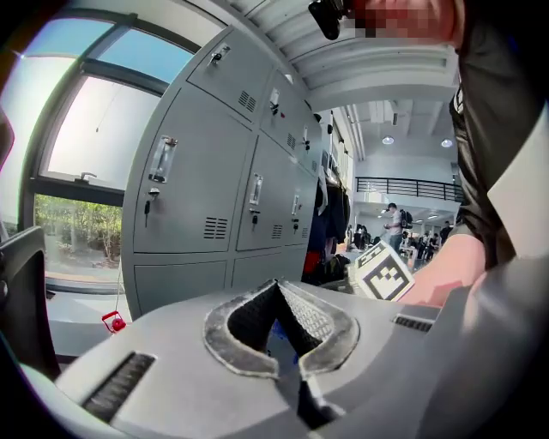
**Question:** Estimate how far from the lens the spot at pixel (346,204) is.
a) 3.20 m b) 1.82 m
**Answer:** b

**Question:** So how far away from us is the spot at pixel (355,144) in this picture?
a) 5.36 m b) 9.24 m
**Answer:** a

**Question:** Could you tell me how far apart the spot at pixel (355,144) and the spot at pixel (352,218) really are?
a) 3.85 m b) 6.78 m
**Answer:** a

